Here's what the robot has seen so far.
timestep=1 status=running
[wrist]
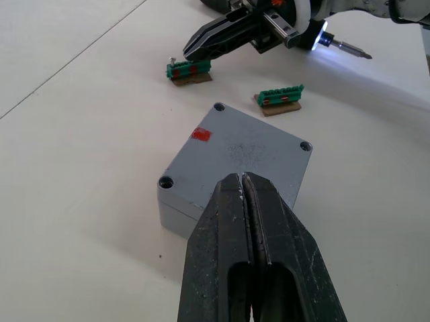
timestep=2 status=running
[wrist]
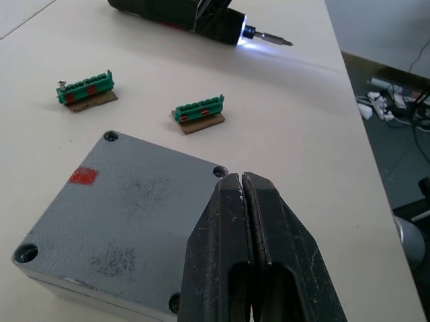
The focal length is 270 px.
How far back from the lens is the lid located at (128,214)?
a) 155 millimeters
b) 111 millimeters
b) 111 millimeters

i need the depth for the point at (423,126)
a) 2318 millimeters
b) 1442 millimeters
b) 1442 millimeters

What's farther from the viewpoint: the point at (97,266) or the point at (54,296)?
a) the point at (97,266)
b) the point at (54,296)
b) the point at (54,296)

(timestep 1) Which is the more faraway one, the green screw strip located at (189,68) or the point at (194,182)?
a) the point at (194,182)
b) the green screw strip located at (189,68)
b) the green screw strip located at (189,68)

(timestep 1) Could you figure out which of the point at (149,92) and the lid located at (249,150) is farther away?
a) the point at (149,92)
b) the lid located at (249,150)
a) the point at (149,92)

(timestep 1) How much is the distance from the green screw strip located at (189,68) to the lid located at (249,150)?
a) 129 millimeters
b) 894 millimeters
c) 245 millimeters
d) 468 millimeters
a) 129 millimeters

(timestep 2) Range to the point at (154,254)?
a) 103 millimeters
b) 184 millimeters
a) 103 millimeters

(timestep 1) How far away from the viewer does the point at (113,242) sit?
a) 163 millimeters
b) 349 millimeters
a) 163 millimeters

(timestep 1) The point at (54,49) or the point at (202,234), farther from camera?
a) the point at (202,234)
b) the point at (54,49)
b) the point at (54,49)

